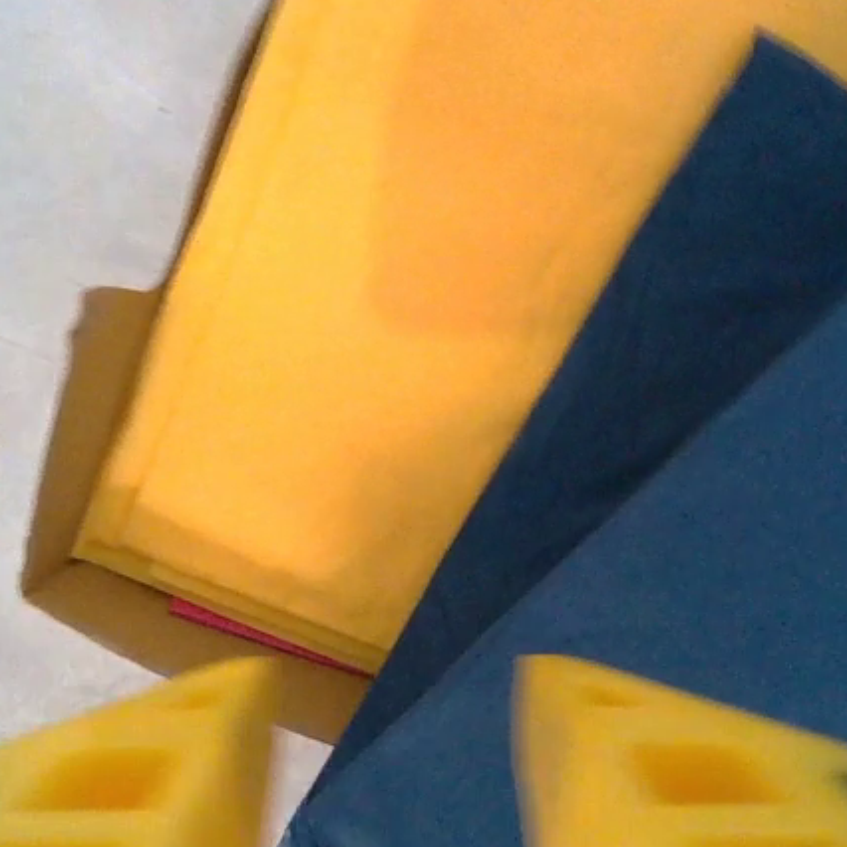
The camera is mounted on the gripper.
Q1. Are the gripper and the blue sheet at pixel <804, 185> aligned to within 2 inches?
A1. no

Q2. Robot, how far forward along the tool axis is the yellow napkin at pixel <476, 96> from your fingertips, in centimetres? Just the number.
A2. 10.4

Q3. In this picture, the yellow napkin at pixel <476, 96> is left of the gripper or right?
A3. right

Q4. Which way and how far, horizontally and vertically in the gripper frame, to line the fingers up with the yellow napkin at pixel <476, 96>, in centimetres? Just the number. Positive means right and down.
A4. (1.7, -5.9)

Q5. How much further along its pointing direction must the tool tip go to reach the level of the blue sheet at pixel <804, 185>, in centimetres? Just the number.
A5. 9.8

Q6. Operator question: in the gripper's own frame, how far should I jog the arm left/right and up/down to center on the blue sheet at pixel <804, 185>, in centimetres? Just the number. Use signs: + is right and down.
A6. (8.6, -4.2)

